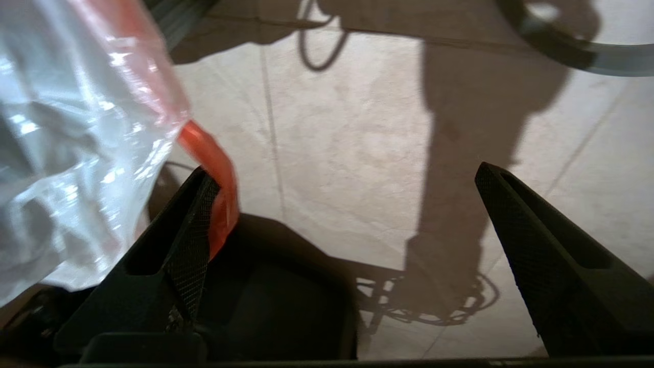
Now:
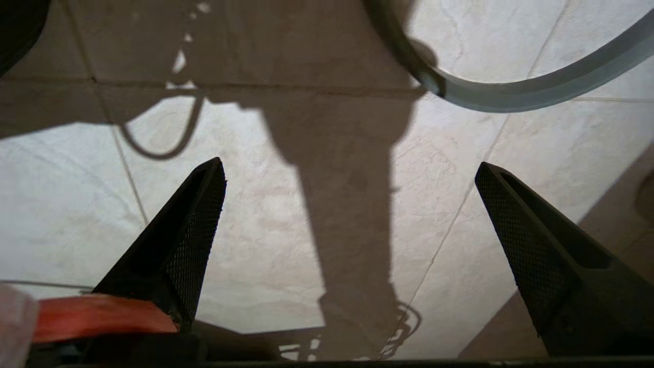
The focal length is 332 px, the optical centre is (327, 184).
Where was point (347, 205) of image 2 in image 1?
[437, 154]
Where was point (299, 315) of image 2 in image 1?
[379, 252]
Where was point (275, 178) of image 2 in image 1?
[376, 116]
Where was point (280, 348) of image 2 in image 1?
[357, 280]
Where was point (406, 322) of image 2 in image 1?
[482, 292]
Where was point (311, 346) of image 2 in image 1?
[385, 287]
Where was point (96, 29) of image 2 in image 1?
out of view
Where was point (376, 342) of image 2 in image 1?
[448, 303]
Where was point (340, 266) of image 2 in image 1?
[423, 213]
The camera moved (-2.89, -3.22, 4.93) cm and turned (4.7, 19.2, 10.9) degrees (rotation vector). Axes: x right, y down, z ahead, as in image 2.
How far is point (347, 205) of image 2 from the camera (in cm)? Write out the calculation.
In image 1: (437, 154)
Lens distortion: small
Corrected for the turn = (437, 154) rotated by (-4.7, -19.2, -10.9) degrees = (318, 173)
Shift in y = 173 - 205 = -32 px
Pixels from centre = 173 - 184 = -11 px
Depth = (focal length · move down - pixels from centre · move ahead) / shift = (332 · (-3.22) - (-11) · 4.93) / (-32) = (-1069.04 - (-54.23)) / (-32) = -1014.81 / (-32) = 31.7 cm
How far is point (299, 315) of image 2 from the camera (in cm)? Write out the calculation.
In image 1: (379, 252)
Lens distortion: small
Corrected for the turn = (379, 252) rotated by (-4.7, -19.2, -10.9) degrees = (282, 280)
Shift in y = 280 - 315 = -35 px
Pixels from centre = 280 - 184 = 96 px
Depth = (focal length · move down - pixels from centre · move ahead) / shift = (332 · (-3.22) - 96 · 4.93) / (-35) = (-1069.04 - 473.28) / (-35) = -1542.32 / (-35) = 44.1 cm
